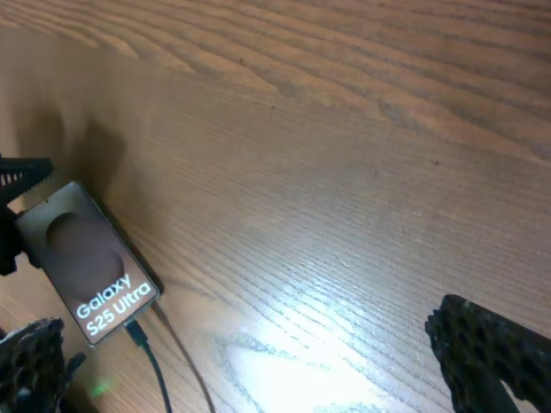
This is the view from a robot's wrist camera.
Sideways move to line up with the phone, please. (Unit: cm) Left: 12.8 centimetres
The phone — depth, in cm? Roughly 35.3 centimetres
